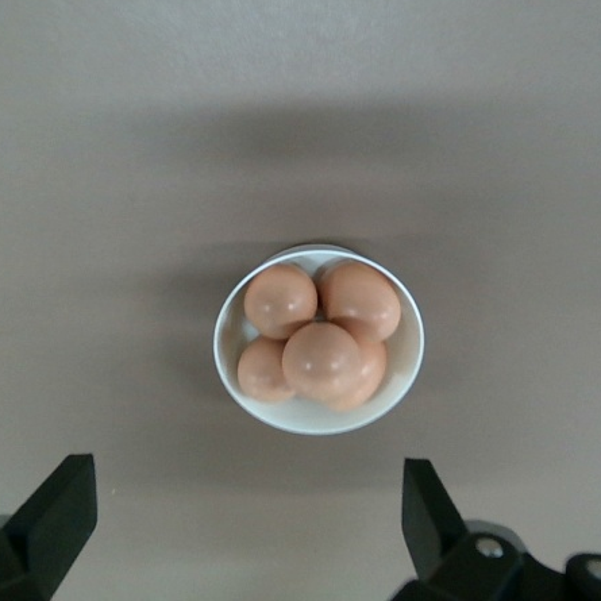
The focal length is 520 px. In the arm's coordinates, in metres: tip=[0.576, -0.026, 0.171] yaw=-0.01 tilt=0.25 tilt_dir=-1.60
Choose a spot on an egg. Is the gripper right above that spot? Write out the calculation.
Egg: at (280, 303)
Where the gripper would land: (266, 306)
Error right in the picture ≈ 0.007 m
Error up in the picture ≈ 0.002 m
Picture right, in the arm's axes = (cos(yaw), sin(yaw)) = (cos(-0.01), sin(-0.01)) = (1.000, -0.010)
Picture up, in the arm's axes = (-sin(yaw), cos(yaw)) = (0.010, 1.000)
Move = error right × picture right + error up × picture up = 0.007 × (1.000, -0.010) + 0.002 × (0.010, 1.000) = (0.007, 0.002) m
New position = tip + move = (0.576, -0.026) + (0.007, 0.002) = (0.583, -0.024) m
Length of the move = √(0.007² + 0.002²) = 0.007 m
Lined up (within 0.02 m)? 0.007 < 0.02, so yes
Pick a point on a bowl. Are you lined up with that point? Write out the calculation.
Bowl: at (299, 415)
Where the gripper would land: (266, 306)
Error right in the picture ≈ 0.018 m
Error up in the picture ≈ -0.082 m
Picture right, in the arm's axes = (cos(yaw), sin(yaw)) = (cos(-0.01), sin(-0.01)) = (1.000, -0.010)
Picture up, in the arm's axes = (-sin(yaw), cos(yaw)) = (0.010, 1.000)
Move = error right × picture right + error up × picture up = 0.018 × (1.000, -0.010) + (-0.082) × (0.010, 1.000) = (0.017, -0.082) m
New position = tip + move = (0.576, -0.026) + (0.017, -0.082) = (0.593, -0.108) m
Length of the move = √(0.017² + (-0.082)²) = 0.084 m
Lined up (within 0.02 m)? 0.084 ≥ 0.02, so no
